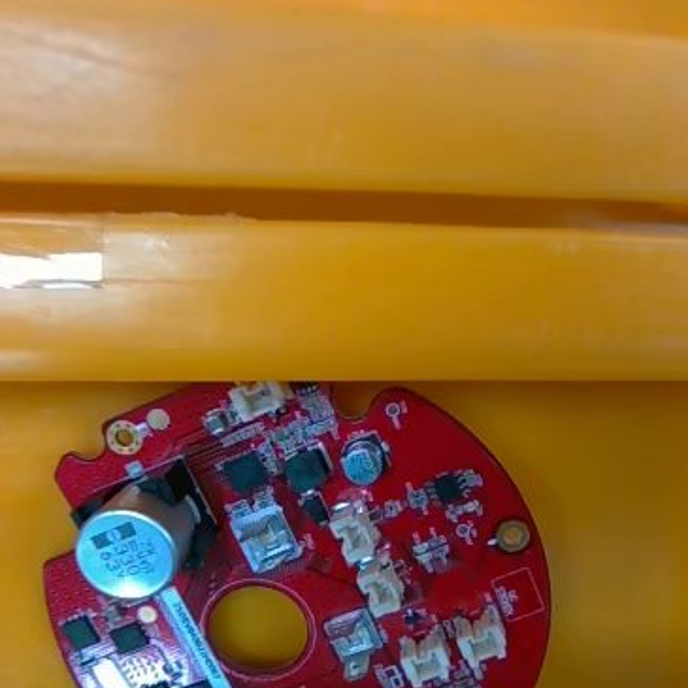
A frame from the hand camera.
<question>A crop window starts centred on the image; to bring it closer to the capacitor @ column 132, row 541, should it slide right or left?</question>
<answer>Left</answer>
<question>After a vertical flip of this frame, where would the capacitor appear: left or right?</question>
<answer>Left</answer>
